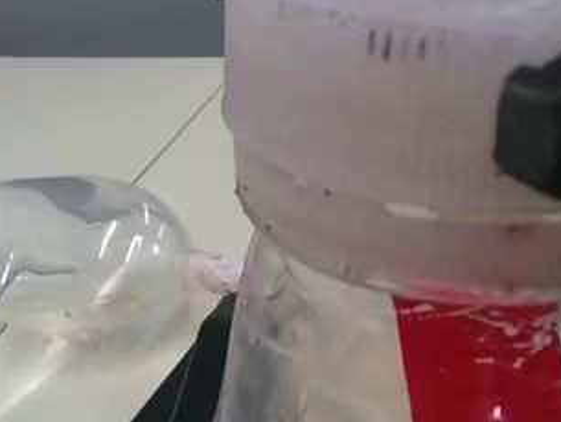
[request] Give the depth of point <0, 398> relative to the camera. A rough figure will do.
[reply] 30cm
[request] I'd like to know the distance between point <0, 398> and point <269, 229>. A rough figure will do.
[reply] 27cm
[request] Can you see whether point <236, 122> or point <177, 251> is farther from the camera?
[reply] Point <177, 251>
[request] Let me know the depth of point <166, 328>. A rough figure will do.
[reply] 32cm
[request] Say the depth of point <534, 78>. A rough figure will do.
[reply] 5cm
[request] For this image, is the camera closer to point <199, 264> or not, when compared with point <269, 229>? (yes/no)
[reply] No
